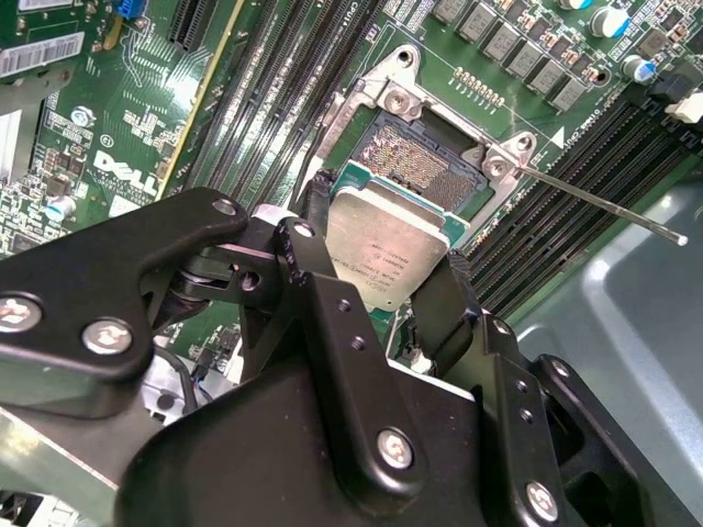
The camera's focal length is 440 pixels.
How far away from the viewer does point 171,237 sit?
0.086m
How far away from the viewer does point 698,167 sit?
0.169m
How far away from the viewer does the cpu at 387,247 sit?
0.145m
How far away from the viewer does point 29,132 sit?
0.166m
